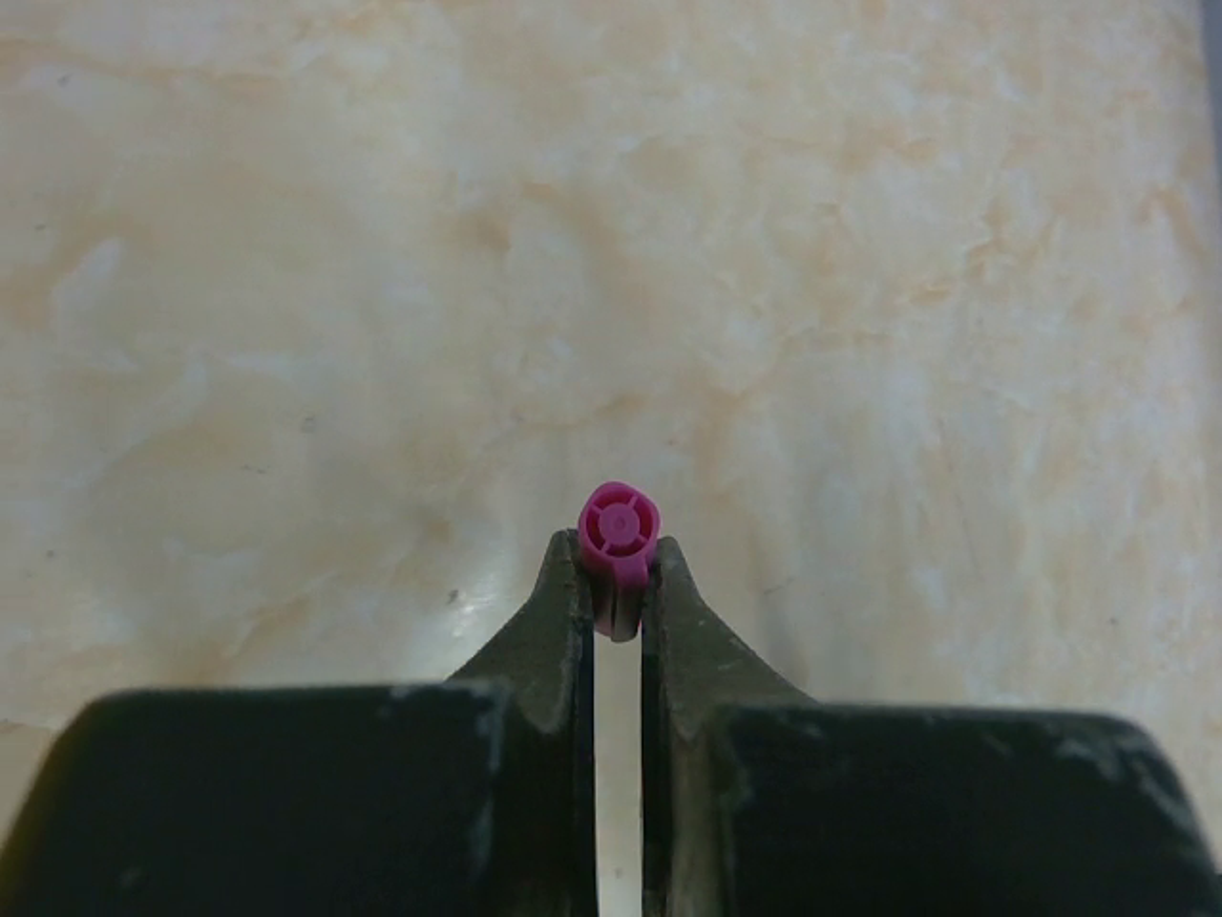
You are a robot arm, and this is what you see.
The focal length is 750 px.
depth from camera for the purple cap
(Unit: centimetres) 12
